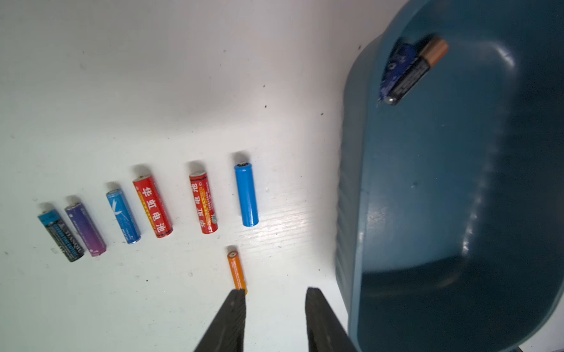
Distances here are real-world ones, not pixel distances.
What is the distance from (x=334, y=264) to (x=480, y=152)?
0.161m

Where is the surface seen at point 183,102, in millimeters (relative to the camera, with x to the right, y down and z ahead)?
(-72, -50, 155)

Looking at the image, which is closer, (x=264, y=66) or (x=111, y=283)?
(x=264, y=66)

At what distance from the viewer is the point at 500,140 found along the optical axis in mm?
187

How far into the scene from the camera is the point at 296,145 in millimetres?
173

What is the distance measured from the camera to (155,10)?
13.8 cm

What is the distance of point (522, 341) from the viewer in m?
0.170

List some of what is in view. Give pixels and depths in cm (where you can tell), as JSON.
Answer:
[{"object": "lone orange battery", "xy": [236, 270], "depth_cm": 19.2}, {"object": "box wall", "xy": [352, 187]}]

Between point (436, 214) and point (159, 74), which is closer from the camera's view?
point (159, 74)

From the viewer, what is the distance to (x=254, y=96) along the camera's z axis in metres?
0.159

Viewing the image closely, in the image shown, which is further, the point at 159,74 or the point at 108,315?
the point at 108,315

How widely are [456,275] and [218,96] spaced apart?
0.278 meters

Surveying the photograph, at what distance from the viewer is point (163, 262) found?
0.628ft

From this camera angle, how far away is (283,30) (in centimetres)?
14.9

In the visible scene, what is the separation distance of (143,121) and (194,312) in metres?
0.176

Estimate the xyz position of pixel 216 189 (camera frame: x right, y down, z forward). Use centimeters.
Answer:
(-5.4, 1.1, 17.7)

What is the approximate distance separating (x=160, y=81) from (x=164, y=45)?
0.022m

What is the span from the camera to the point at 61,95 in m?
0.145
